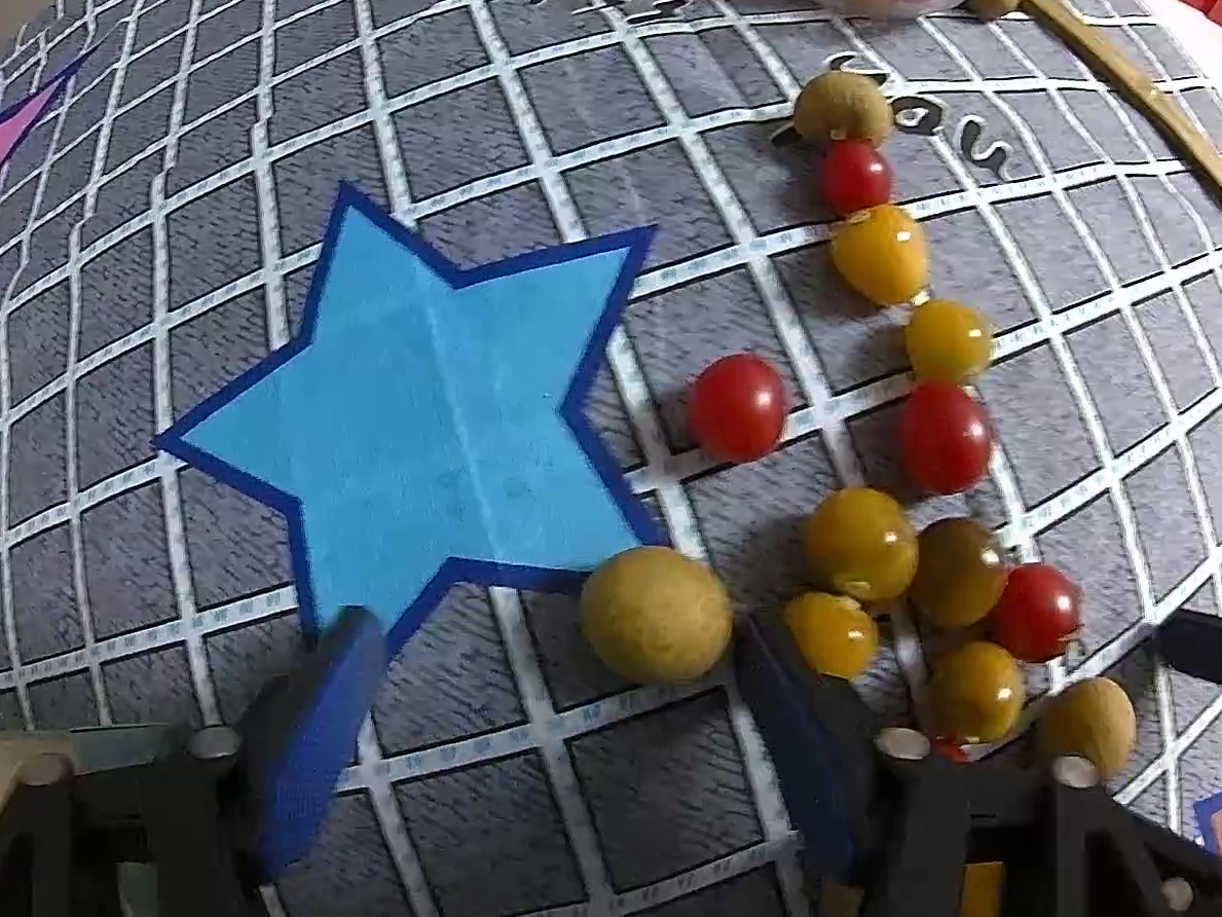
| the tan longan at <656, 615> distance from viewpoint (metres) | 0.10 |
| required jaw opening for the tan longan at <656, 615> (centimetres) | 3 |
